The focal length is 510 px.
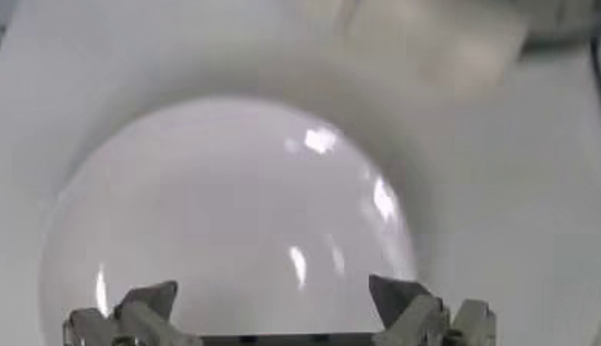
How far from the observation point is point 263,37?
16.93 inches

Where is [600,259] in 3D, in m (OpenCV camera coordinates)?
(0.277, 0.080, 0.488)

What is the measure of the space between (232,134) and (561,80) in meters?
0.302

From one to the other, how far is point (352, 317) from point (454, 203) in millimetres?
136

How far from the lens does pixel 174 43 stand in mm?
418

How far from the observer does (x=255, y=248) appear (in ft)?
1.436

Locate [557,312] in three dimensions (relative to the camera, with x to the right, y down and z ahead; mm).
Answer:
(238, 130, 485)

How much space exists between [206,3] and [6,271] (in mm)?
280

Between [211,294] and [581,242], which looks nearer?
[211,294]

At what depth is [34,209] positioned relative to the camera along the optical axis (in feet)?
1.332

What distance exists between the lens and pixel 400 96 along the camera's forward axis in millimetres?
452

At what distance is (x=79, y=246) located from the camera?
40.0 cm

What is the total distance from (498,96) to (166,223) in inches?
12.35

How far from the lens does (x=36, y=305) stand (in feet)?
1.344

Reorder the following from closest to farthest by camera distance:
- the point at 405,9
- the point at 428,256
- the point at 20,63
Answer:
the point at 405,9
the point at 20,63
the point at 428,256

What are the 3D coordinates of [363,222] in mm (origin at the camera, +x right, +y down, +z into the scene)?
(53, 42, 440)

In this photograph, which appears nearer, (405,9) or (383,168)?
(405,9)

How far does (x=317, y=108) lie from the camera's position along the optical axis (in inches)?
17.38

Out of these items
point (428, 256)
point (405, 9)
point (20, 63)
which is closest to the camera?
point (405, 9)

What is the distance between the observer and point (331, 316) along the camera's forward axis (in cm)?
45.0

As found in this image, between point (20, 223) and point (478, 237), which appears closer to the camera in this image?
point (20, 223)

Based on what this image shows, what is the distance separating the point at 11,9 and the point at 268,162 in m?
0.721

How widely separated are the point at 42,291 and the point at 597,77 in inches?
20.30
